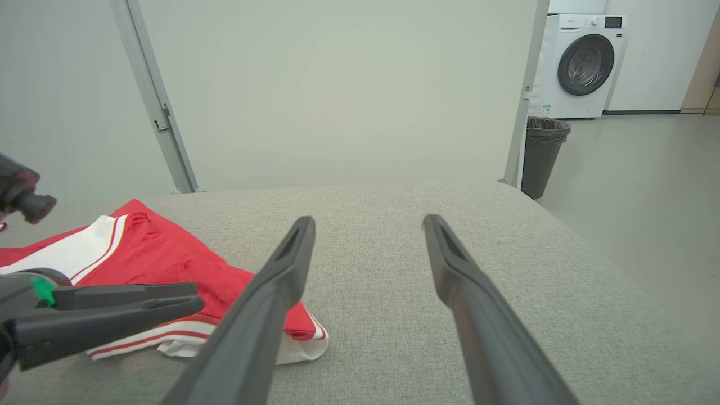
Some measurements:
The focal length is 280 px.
Based on this photo, what's the distance between point column 336, row 253 and point column 581, row 136 in mm?
Answer:
2654 mm
Estimate, in the real 3D scene, the distance from point column 423, row 191 to point column 421, row 150. I need it in mm.
Answer:
331 mm
Find which of point column 414, row 52 and point column 394, row 297 lies farther from the camera.
Answer:
Point column 414, row 52
Not the pixel distance, the real one: how far is point column 414, row 52 from point column 394, row 297 in mm?
Answer:
605 mm
Which one is less deep in the scene, point column 483, row 171 or point column 336, row 253?
Answer:
Point column 336, row 253
From where the camera sits, does point column 421, row 150 lie nearer than point column 423, row 191? (Y/N)
Answer:
N
What's the z-distance of point column 581, row 136 from the camera in mm?
Answer:
2181 mm
